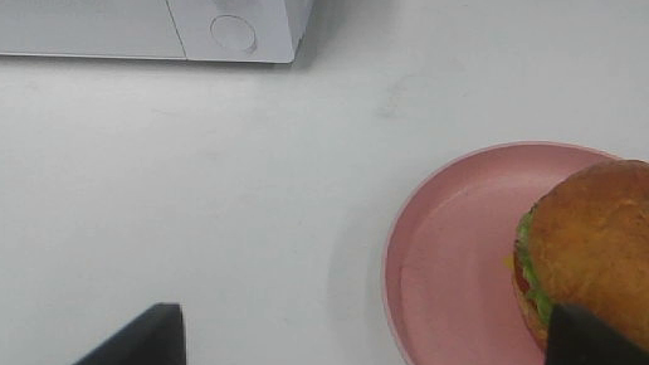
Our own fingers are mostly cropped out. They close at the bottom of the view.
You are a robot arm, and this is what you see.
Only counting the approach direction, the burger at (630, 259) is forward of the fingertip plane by 166 mm.
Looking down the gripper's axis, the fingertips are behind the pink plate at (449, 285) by 247 mm.
